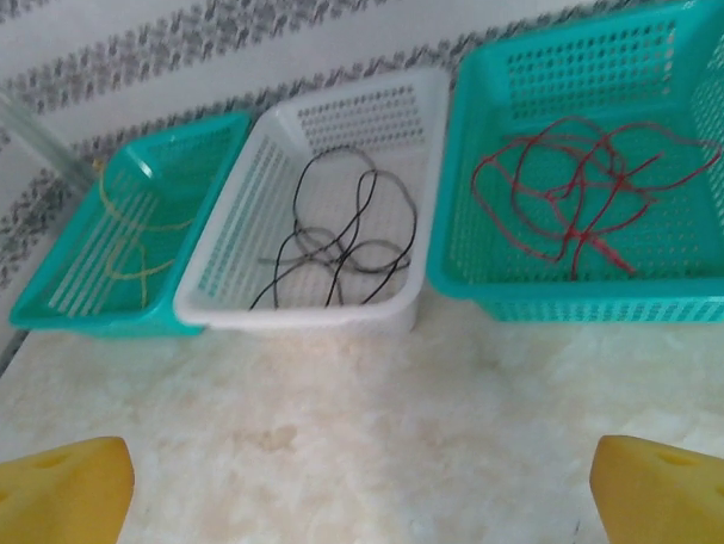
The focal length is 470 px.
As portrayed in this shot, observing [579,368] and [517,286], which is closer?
[517,286]

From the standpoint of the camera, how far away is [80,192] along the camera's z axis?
35.66 inches

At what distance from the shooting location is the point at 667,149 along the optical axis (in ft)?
1.607

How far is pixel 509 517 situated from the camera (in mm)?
350

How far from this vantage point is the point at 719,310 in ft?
1.151

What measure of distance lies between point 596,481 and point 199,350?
545 millimetres

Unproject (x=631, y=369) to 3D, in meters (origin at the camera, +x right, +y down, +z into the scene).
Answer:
(0.221, 0.080, 0.382)

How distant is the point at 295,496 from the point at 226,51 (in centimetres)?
58.1

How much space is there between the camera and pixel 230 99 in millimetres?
723

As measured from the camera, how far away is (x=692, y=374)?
0.364m

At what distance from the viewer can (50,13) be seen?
2.149 feet

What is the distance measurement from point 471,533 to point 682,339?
23.2cm

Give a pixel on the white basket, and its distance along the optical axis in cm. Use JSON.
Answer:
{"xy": [299, 311], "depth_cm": 40.6}

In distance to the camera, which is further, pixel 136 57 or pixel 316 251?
pixel 136 57

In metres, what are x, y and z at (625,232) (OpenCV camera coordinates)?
(0.255, -0.039, 0.454)

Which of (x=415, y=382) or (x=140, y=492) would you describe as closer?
(x=415, y=382)

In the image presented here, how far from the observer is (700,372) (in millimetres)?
362

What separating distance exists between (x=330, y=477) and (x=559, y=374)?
0.222 meters
